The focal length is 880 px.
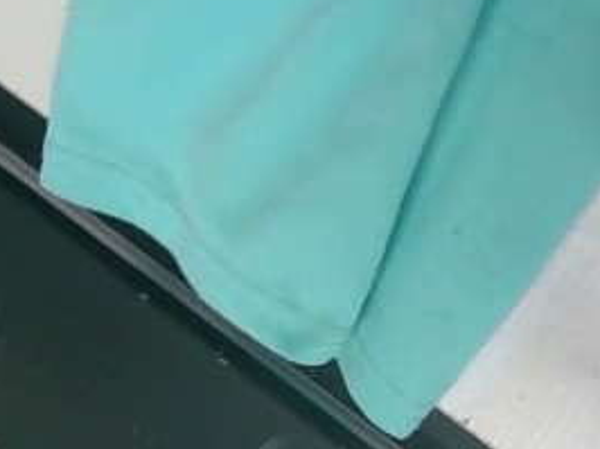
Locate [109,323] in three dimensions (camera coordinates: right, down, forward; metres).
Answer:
(-0.072, 0.039, 0.353)

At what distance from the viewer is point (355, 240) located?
0.837 ft

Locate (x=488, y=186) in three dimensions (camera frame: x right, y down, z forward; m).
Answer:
(0.052, -0.011, 0.241)

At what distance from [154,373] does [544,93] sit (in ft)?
0.625

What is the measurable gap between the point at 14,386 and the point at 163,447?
0.080 metres

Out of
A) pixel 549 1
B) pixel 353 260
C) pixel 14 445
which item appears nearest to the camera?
pixel 549 1

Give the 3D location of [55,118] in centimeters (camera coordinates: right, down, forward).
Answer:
(-7.9, -3.4, 31.9)

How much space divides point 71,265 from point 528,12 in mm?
206

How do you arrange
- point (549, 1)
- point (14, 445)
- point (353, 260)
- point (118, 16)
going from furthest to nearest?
point (14, 445), point (118, 16), point (353, 260), point (549, 1)

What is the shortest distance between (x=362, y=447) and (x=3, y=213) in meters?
0.170

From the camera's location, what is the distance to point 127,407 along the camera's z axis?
0.360 meters

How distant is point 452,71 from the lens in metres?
0.237

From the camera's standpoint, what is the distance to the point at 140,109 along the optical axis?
0.991ft

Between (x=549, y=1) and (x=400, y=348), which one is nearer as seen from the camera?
(x=549, y=1)

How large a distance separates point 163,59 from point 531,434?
0.163m

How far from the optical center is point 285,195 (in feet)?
0.868

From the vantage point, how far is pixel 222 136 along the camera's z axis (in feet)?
0.918

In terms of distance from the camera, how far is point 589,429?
0.253 meters

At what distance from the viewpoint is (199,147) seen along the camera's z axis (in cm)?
28.8

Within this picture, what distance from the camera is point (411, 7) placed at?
0.243 metres

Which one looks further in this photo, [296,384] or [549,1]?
[296,384]

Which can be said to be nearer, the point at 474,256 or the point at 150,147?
the point at 474,256
